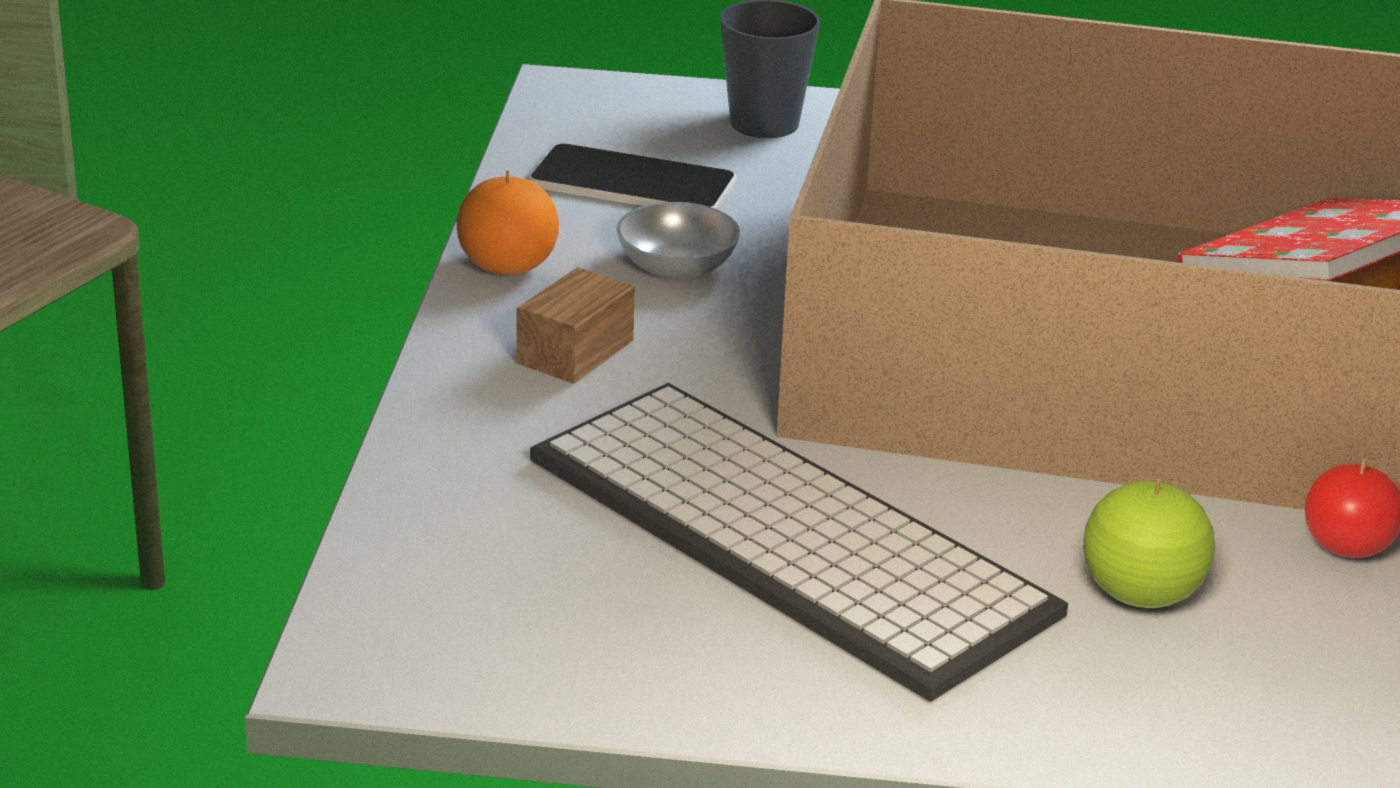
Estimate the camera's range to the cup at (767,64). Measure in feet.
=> 7.0 feet
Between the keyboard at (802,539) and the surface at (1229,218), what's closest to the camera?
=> The keyboard at (802,539)
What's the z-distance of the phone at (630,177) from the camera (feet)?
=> 6.9 feet
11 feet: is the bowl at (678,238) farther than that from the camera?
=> Nope
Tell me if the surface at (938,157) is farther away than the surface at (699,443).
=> Yep
